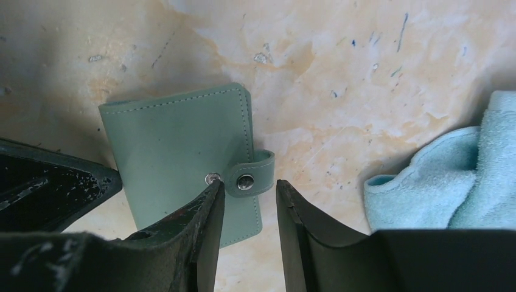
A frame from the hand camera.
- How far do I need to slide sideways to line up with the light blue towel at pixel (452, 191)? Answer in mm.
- The horizontal offset in the image from the tool tip to the light blue towel at pixel (452, 191) is 167 millimeters to the right.
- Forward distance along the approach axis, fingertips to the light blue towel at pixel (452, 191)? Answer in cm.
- The axial distance from the jaws to the light blue towel at pixel (452, 191) is 3.1 centimeters.
